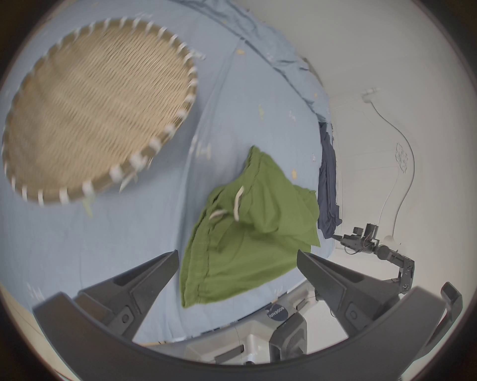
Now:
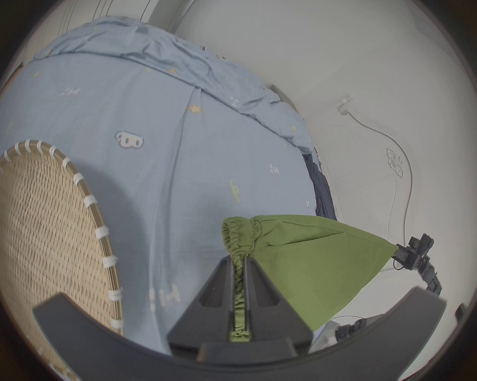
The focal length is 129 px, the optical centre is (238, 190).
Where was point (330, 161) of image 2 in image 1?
[343, 140]
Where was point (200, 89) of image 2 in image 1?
[244, 40]
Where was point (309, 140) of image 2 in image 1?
[328, 113]
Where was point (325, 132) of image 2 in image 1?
[344, 114]
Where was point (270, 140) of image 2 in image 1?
[292, 96]
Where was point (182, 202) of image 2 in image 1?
[227, 99]
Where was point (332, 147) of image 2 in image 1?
[347, 128]
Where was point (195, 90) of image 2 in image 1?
[240, 40]
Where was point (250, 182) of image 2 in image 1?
[273, 112]
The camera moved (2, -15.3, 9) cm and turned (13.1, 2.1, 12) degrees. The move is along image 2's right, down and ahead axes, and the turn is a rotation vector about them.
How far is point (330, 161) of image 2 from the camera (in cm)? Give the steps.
Same point in image 1: (343, 140)
Lens distortion: too large to triangulate
Depth ≈ 92.0 cm
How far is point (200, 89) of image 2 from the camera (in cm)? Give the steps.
Same point in image 1: (244, 40)
Lens distortion: too large to triangulate
Depth ≈ 33.5 cm
